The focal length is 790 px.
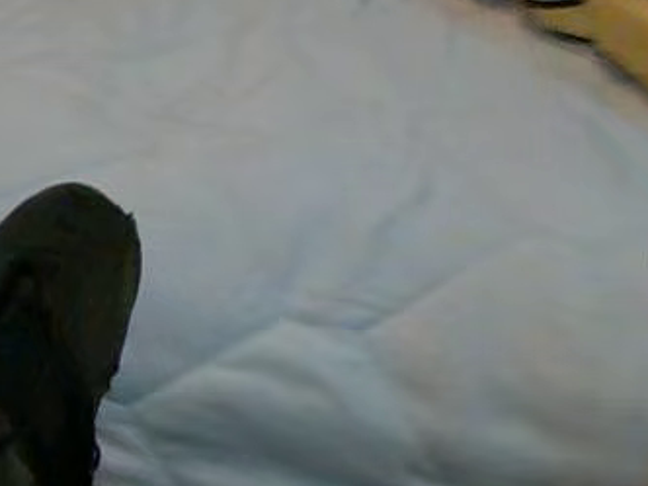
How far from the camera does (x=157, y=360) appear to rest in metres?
0.348

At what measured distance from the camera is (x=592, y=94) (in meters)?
0.418

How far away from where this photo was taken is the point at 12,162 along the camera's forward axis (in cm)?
39.9

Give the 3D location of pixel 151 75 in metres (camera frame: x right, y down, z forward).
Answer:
(-0.099, -0.096, 0.446)

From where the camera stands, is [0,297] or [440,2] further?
[440,2]

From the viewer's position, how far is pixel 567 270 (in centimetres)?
33.9

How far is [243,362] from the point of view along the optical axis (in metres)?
0.342

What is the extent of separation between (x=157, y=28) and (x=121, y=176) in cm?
13.9

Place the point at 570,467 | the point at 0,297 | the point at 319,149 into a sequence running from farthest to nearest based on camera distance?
1. the point at 319,149
2. the point at 570,467
3. the point at 0,297

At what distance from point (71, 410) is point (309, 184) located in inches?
12.01

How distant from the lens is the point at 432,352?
1.089ft

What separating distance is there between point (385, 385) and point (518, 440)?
57 mm

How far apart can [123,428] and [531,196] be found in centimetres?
21.0

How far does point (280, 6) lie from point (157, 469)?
0.292 m

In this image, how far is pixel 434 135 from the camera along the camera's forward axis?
39.8cm

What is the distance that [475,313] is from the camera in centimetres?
33.5

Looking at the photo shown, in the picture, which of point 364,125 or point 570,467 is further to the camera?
point 364,125

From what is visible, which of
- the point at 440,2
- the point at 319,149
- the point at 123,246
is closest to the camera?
the point at 123,246

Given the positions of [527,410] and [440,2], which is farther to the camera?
[440,2]

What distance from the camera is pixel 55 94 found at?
436 millimetres

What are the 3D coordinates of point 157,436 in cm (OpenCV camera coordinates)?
(-7.2, 8.2, 35.1)

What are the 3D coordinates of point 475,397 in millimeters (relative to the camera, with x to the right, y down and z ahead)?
(61, 62, 325)

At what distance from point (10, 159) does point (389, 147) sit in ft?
0.629
